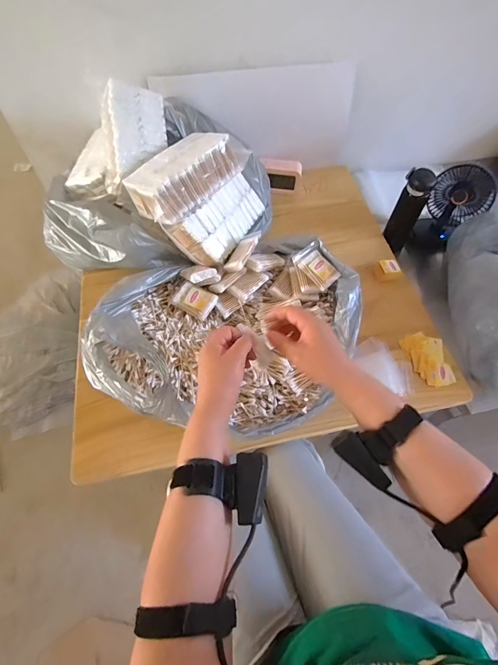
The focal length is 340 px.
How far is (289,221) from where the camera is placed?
100.0 cm

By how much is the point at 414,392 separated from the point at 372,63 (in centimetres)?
144.3

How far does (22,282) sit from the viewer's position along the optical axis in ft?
4.603

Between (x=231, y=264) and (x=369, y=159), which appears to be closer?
(x=231, y=264)

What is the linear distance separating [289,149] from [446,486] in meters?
0.934

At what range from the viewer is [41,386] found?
1.102 metres

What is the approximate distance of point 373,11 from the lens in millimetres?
1258

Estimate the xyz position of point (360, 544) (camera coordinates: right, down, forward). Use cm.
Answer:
(17.2, 32.8, 53.0)

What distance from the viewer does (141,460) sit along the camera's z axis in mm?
634

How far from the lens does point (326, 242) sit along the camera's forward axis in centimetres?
100.1

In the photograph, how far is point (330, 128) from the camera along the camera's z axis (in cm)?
93.2

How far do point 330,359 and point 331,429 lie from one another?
207 millimetres

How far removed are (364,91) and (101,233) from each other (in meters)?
1.464

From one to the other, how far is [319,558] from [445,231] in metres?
0.856

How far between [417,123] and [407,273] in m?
0.877

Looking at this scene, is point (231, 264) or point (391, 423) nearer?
point (391, 423)

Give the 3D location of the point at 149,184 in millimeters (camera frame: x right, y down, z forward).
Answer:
(-175, -260, 602)

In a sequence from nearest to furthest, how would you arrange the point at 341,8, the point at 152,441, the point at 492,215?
the point at 152,441 → the point at 492,215 → the point at 341,8

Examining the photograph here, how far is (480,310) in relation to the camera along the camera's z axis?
691mm

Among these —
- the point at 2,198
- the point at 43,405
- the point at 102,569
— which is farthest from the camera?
the point at 2,198

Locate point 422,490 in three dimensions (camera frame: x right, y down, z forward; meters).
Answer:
(0.186, 0.168, 0.366)

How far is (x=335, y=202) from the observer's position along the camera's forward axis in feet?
3.264

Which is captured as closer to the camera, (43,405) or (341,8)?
(43,405)
